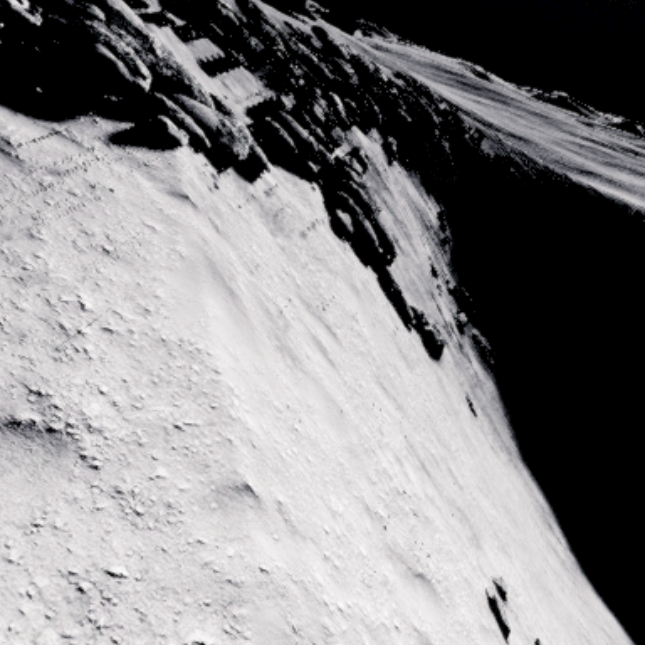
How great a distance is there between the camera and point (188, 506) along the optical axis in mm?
3912

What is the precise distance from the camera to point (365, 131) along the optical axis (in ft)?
74.3

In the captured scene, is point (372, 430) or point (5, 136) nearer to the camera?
point (5, 136)

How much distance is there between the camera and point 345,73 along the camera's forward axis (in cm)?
2306

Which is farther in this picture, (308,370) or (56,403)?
(308,370)

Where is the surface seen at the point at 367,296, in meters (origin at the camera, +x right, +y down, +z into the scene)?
(1.12, -0.66, 12.94)

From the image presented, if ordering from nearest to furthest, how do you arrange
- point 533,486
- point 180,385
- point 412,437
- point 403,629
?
1. point 180,385
2. point 403,629
3. point 412,437
4. point 533,486

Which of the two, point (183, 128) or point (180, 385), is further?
point (183, 128)

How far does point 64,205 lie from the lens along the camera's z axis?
5472 mm

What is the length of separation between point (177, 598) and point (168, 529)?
1.40ft

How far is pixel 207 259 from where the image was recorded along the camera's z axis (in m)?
6.44

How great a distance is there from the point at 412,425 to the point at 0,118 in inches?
324

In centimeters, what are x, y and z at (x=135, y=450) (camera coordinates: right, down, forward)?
(-125, 86, 398)

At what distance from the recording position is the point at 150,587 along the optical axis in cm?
339

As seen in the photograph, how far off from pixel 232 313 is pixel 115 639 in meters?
3.53

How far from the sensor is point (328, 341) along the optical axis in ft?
29.2

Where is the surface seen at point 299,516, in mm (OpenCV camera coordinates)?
(-163, 1636, 4800)

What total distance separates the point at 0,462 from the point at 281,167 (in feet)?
34.6

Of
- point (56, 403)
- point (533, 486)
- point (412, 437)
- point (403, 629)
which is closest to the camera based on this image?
point (56, 403)

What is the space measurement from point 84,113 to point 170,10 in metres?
8.77

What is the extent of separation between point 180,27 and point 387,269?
8.36 m

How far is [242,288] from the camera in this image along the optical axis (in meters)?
6.97

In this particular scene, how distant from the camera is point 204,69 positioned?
43.4ft
